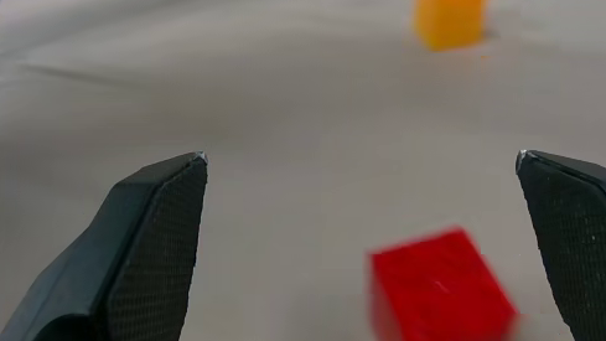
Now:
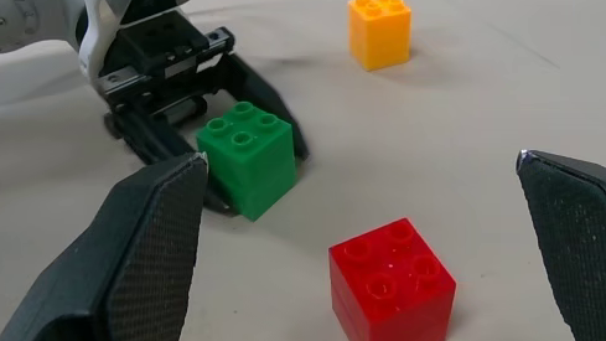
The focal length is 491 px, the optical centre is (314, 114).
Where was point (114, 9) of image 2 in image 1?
moved
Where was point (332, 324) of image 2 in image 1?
[366, 335]
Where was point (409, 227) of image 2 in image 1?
[464, 239]
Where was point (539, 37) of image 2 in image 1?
out of view
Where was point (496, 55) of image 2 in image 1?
[581, 43]
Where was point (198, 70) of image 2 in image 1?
moved
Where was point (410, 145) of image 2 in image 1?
[473, 139]
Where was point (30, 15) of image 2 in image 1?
moved
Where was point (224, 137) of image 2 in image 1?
moved
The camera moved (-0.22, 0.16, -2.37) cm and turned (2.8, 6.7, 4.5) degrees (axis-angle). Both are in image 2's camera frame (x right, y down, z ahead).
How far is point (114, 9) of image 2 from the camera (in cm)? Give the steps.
Same point in image 1: it moved, so can't triangulate
Depth by eye ≈ 21.3 cm
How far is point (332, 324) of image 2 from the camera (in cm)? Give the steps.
Same point in image 1: (366, 335)
Lens distortion: small
With the camera's turn undone = (366, 335) rotated by (-2.8, -6.7, -4.5) degrees = (327, 360)
Shift in y = 360 - 324 = 36 px
Pixels from centre = 360 - 114 = 246 px
Depth = (focal length × move down - pixels from centre × move ahead) / shift = (491 × 0.16 - 246 × (-2.37)) / 36 = (78.56 - (-583.02)) / 36 = 661.58 / 36 = 18.4 cm
